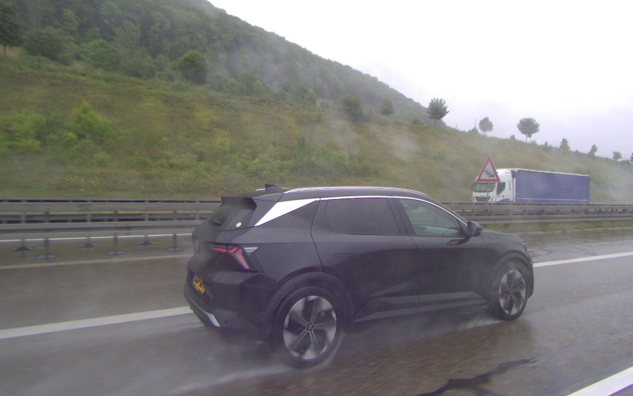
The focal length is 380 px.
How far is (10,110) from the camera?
3570 cm

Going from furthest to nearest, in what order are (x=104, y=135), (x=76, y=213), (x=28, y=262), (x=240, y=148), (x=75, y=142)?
1. (x=240, y=148)
2. (x=104, y=135)
3. (x=75, y=142)
4. (x=76, y=213)
5. (x=28, y=262)

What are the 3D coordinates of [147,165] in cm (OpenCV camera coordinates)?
(-1424, -261, 3282)

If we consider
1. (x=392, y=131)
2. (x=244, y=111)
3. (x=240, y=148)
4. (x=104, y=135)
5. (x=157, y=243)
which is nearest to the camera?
(x=157, y=243)

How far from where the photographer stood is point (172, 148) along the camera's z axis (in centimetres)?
3762

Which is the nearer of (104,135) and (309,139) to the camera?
(104,135)

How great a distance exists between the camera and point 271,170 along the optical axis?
124ft

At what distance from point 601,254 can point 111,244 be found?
11535mm

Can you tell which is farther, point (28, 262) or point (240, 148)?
point (240, 148)

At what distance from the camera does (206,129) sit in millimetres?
44668

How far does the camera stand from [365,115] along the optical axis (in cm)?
6993

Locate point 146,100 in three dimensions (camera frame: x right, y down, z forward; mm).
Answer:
(-21074, -11718, 48443)

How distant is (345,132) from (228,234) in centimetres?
5682

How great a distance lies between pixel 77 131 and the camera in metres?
34.8

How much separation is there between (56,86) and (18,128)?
15521 mm

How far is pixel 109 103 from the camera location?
4374 cm

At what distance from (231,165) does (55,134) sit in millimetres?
14244

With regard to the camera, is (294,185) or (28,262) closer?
(28,262)

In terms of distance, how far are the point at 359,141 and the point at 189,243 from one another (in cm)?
5501

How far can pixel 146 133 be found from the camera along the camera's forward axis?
35.7 metres

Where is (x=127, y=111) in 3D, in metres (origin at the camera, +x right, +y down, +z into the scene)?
(-21.23, -9.38, 43.94)

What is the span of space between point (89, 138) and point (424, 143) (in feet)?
167

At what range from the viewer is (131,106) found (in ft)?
150
